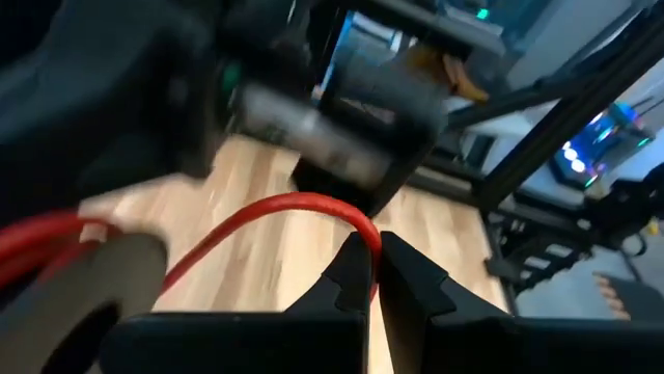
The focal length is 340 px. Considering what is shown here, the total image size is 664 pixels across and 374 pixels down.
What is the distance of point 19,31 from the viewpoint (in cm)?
7.6

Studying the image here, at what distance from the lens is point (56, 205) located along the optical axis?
3.00 inches

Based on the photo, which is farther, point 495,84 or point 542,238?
point 495,84

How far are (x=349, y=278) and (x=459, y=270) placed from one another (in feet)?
1.281

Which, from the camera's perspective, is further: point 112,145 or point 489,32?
point 489,32

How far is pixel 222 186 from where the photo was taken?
37.6 centimetres

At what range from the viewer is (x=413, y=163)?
97 millimetres

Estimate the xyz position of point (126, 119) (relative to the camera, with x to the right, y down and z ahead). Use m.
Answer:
(-0.050, -0.017, 0.079)

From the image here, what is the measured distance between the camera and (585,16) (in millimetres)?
2493

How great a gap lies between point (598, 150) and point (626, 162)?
7.37 inches

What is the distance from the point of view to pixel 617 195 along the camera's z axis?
20.94 inches

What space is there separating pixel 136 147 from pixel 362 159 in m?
0.062

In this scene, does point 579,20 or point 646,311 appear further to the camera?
point 579,20

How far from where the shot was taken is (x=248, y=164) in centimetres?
41.1

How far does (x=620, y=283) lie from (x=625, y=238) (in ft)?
5.779

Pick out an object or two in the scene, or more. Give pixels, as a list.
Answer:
- red cord (364, 226)

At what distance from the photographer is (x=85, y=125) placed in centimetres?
7.0

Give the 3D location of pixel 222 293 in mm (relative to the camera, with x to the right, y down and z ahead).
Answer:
(-101, 93, 301)
